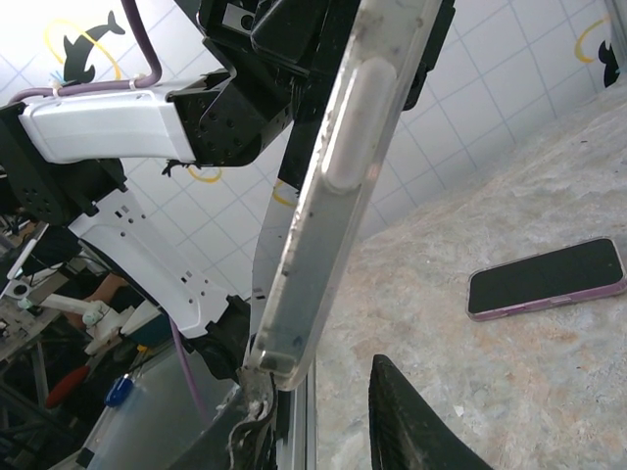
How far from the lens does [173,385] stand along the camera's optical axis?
77.3cm

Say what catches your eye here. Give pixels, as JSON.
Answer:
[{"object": "clear shell", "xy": [338, 185]}]

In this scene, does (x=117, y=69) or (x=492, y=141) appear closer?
(x=117, y=69)

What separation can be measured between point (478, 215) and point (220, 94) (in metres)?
0.45

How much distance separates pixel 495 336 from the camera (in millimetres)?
391

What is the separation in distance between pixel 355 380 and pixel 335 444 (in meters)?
0.08

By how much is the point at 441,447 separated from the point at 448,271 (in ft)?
1.60

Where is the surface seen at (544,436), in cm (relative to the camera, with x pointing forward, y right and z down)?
(29.3, 17.5, 15.5)

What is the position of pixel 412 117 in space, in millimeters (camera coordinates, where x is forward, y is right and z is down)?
(711, 178, -220)

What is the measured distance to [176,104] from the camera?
271mm

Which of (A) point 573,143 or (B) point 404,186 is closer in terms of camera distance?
(A) point 573,143

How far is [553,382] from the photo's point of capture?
1.049 ft

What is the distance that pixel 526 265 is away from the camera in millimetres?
422

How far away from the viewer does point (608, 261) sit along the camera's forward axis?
1.177 ft

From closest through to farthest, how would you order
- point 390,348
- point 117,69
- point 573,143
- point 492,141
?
point 390,348
point 573,143
point 117,69
point 492,141

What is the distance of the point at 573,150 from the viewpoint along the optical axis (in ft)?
1.82

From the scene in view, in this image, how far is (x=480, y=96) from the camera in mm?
698

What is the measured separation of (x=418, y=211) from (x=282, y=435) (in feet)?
1.43
